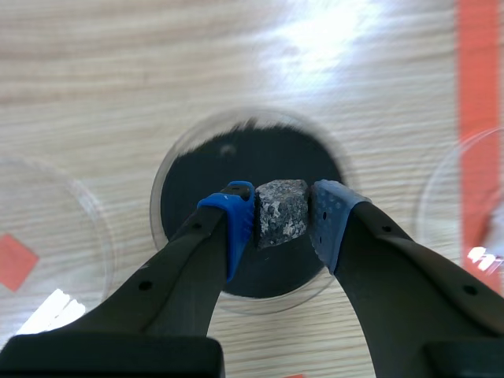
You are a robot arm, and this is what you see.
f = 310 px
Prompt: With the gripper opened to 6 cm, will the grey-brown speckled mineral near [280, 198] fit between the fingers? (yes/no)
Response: Yes

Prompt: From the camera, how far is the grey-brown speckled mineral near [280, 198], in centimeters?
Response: About 13.9 cm

